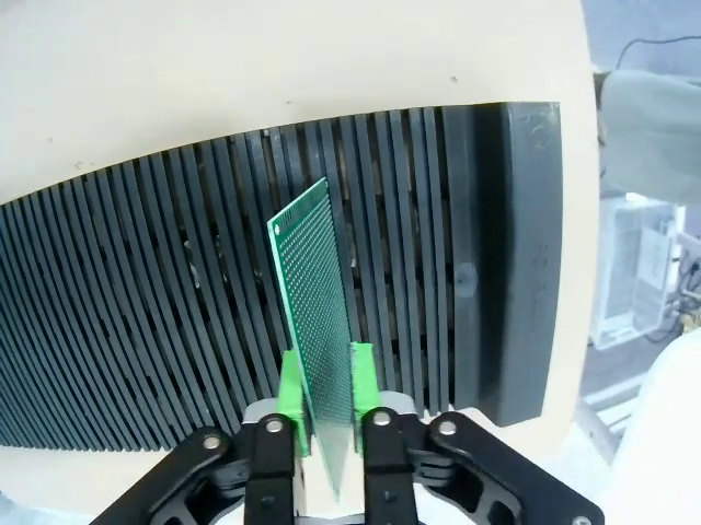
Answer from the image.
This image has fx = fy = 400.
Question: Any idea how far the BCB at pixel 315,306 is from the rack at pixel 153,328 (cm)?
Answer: 11.0 cm.

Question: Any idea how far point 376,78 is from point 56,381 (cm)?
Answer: 26.2 cm.

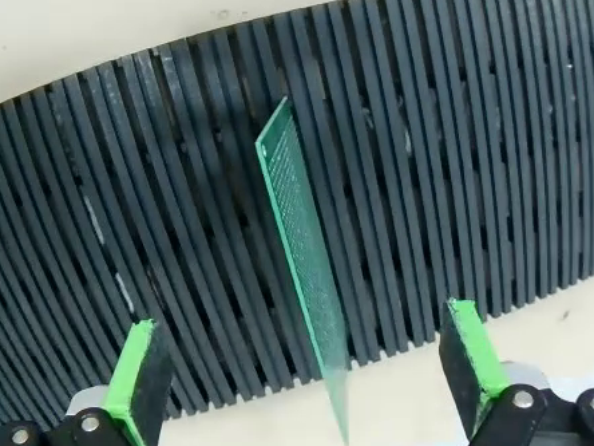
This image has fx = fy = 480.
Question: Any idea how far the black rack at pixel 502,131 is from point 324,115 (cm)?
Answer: 8.7 cm.

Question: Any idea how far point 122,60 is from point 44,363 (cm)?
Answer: 15.3 cm.

